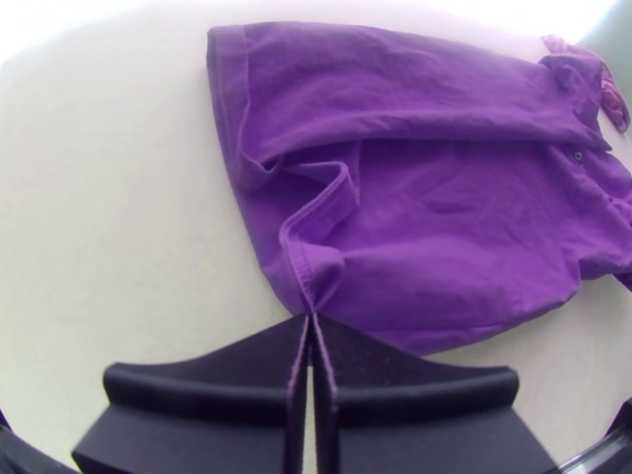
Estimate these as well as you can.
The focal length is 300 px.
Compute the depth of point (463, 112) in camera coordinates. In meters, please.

0.216 m

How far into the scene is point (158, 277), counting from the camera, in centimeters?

16.6 cm

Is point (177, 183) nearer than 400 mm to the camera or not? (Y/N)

Y

